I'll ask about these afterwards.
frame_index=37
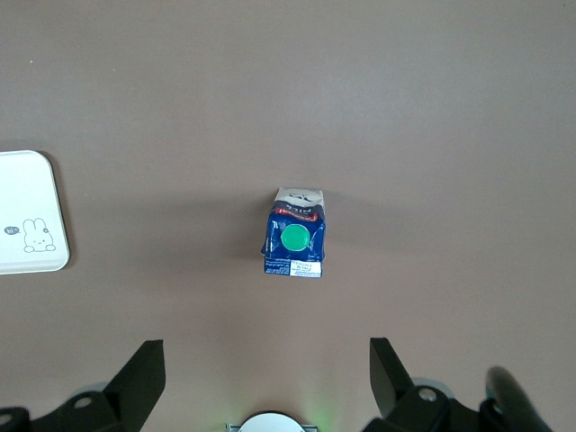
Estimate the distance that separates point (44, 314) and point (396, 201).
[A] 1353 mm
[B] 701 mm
[B] 701 mm
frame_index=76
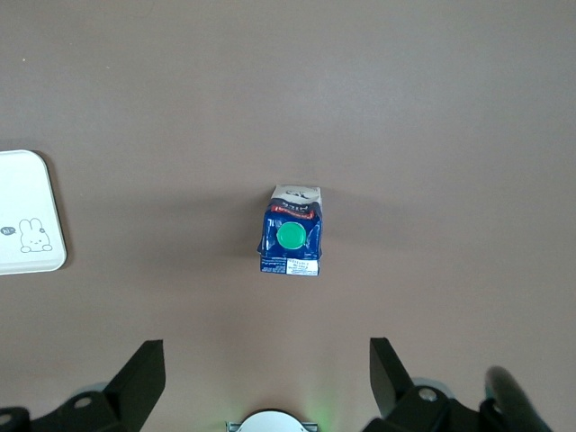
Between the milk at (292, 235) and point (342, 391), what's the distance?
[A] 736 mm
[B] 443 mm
[B] 443 mm
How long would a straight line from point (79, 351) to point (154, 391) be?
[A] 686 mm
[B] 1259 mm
[A] 686 mm
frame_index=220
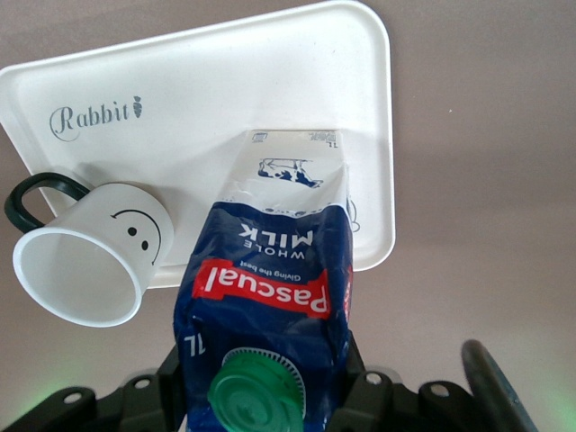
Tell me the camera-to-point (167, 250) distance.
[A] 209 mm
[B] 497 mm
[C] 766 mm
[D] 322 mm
[D] 322 mm
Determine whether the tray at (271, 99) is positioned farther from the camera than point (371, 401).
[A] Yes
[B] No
[A] Yes
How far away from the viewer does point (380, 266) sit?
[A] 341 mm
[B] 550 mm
[A] 341 mm
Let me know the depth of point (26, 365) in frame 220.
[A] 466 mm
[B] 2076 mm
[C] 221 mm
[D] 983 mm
[A] 466 mm
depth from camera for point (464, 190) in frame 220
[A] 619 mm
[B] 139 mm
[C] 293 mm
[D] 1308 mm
[C] 293 mm
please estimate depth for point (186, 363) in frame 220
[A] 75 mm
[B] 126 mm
[B] 126 mm
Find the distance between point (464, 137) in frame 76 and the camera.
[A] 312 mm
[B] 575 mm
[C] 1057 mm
[B] 575 mm
